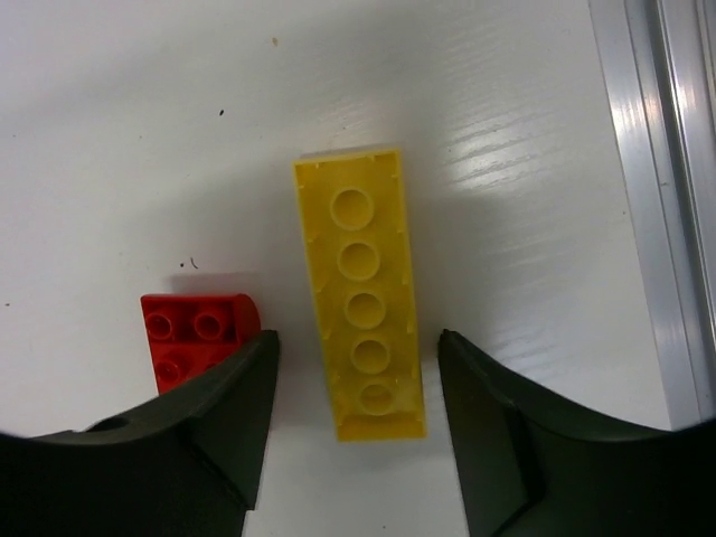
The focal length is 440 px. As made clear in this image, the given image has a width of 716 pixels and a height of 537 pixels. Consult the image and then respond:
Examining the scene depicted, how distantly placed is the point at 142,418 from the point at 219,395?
0.016m

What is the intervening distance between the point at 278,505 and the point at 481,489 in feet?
0.372

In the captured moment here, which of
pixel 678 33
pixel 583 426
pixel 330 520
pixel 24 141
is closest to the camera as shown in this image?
pixel 583 426

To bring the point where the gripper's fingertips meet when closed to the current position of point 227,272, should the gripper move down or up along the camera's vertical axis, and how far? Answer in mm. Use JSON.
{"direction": "up", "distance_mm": 22}

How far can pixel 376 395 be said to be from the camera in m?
0.146

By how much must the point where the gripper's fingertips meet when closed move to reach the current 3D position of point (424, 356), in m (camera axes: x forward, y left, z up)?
(0.005, -0.023, -0.007)

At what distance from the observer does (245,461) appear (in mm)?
102

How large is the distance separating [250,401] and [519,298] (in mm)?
91

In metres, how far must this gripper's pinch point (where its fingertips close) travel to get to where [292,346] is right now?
0.025

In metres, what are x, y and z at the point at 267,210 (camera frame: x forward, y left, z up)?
(0.144, 0.032, 0.021)

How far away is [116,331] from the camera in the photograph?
16.1 centimetres

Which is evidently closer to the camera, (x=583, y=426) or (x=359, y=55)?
(x=583, y=426)

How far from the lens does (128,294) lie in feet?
0.513

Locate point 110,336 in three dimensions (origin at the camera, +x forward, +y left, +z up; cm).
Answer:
(16.2, 9.5, -2.3)

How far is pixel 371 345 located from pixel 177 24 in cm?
11.4

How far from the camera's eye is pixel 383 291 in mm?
135

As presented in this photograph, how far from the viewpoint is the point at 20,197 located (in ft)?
0.490

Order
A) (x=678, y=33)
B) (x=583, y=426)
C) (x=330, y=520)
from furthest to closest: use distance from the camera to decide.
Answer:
(x=330, y=520) > (x=678, y=33) > (x=583, y=426)

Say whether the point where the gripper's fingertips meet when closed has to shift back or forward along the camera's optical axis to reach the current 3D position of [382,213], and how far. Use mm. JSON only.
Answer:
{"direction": "back", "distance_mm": 20}

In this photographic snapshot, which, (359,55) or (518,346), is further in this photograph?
(518,346)

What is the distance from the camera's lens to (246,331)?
14.4 centimetres

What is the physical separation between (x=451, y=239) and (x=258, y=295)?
68 mm

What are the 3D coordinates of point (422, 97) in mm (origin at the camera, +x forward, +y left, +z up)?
(130, -17, 52)

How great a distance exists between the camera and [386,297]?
0.135 m

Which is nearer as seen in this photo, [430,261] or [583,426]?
[583,426]

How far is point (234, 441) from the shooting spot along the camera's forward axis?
0.304ft

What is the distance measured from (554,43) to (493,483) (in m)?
0.116
